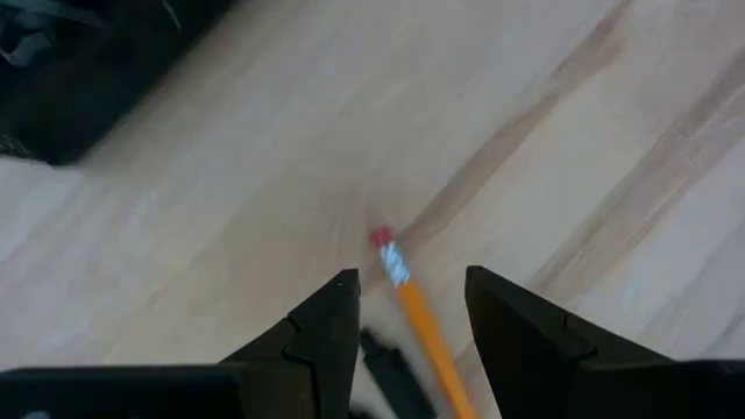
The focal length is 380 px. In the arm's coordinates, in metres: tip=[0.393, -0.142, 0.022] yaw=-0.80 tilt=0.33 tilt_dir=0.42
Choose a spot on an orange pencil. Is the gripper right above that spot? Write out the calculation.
Orange pencil: at (406, 309)
Where the gripper would land: (395, 263)
Error right in the picture ≈ 0.004 m
Error up in the picture ≈ -0.016 m
Picture right, in the arm's axes = (cos(yaw), sin(yaw)) = (cos(-0.80), sin(-0.80)) = (0.697, -0.717)
Picture up, in the arm's axes = (-sin(yaw), cos(yaw)) = (0.717, 0.697)
Move = error right × picture right + error up × picture up = 0.004 × (0.697, -0.717) + (-0.016) × (0.717, 0.697) = (-0.009, -0.014) m
Goal = tip + move = (0.393, -0.142) + (-0.009, -0.014) = (0.384, -0.156) m
Length of the move = √((-0.009)² + (-0.014)²) = 0.017 m
Lined up (within 0.02 m)? 0.017 < 0.02, so yes
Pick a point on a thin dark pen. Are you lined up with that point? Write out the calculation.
Thin dark pen: at (390, 361)
Where the gripper would land: (395, 263)
Error right in the picture ≈ -0.002 m
Error up in the picture ≈ -0.035 m
Picture right, in the arm's axes = (cos(yaw), sin(yaw)) = (cos(-0.80), sin(-0.80)) = (0.697, -0.717)
Picture up, in the arm's axes = (-sin(yaw), cos(yaw)) = (0.717, 0.697)
Move = error right × picture right + error up × picture up = -0.002 × (0.697, -0.717) + (-0.035) × (0.717, 0.697) = (-0.026, -0.023) m
Goal = tip + move = (0.393, -0.142) + (-0.026, -0.023) = (0.367, -0.165) m
Length of the move = √((-0.026)² + (-0.023)²) = 0.035 m
Lined up (within 0.02 m)? 0.035 ≥ 0.02, so no
